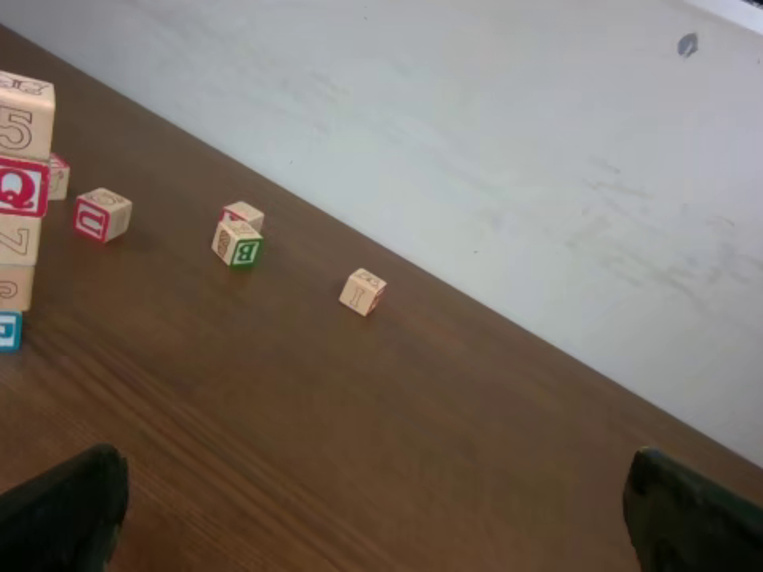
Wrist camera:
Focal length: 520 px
the red-edged block @ 13,180 vertical offset from gripper line, end-effector frame: 15 millimeters up.
the red-edged block @ 13,180 offset from the jaw tips along pointing direction: 170 millimeters.
the red-edged block @ 13,180 lateral side vs the fingertips: Left.
